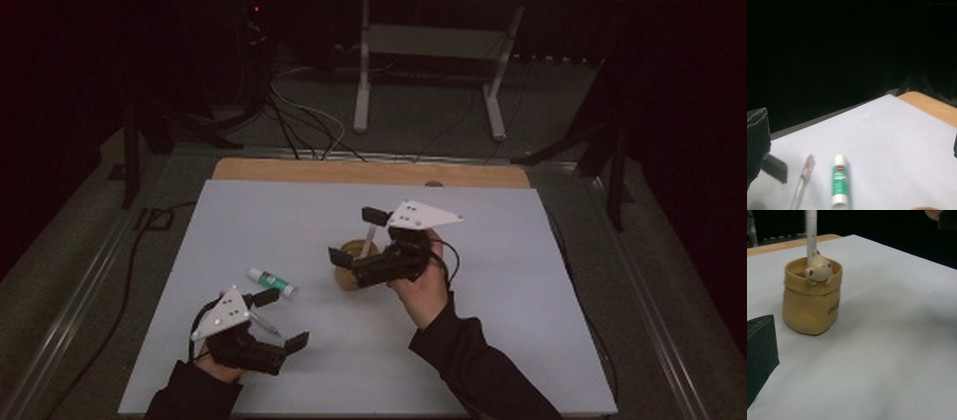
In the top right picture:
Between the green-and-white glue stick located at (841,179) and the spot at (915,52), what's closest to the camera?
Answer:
the green-and-white glue stick located at (841,179)
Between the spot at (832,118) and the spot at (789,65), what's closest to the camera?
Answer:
the spot at (832,118)
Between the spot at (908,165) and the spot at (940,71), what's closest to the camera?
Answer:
the spot at (908,165)
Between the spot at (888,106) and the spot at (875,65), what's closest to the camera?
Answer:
the spot at (888,106)
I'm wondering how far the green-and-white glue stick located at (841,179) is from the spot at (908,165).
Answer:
5.0 inches
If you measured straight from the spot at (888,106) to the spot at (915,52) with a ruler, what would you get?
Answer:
41.2 inches
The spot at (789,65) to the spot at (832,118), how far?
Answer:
25.2 inches
